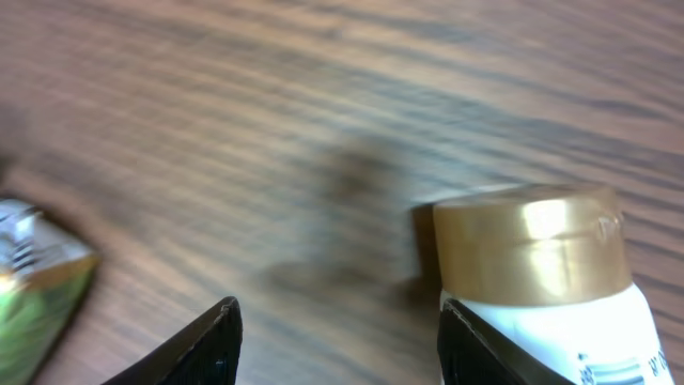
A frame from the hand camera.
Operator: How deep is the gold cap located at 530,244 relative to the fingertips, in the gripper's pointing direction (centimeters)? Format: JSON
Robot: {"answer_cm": 1.0}
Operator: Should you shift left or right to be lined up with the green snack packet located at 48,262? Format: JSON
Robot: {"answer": "left"}
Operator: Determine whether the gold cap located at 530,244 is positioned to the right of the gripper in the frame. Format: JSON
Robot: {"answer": true}
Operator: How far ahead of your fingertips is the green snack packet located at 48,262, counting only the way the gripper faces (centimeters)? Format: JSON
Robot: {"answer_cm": 2.1}
